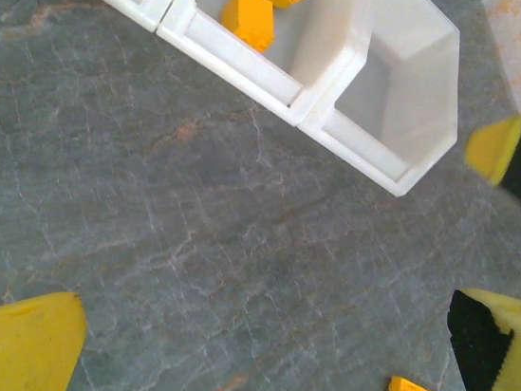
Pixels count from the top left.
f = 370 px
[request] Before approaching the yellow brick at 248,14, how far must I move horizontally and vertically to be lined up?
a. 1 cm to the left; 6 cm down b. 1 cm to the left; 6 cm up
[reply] b.
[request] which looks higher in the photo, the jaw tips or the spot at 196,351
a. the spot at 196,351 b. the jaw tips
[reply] b.
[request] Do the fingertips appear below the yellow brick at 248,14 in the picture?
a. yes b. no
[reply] a.
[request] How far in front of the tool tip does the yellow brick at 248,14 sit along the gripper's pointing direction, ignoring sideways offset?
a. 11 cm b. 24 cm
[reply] b.
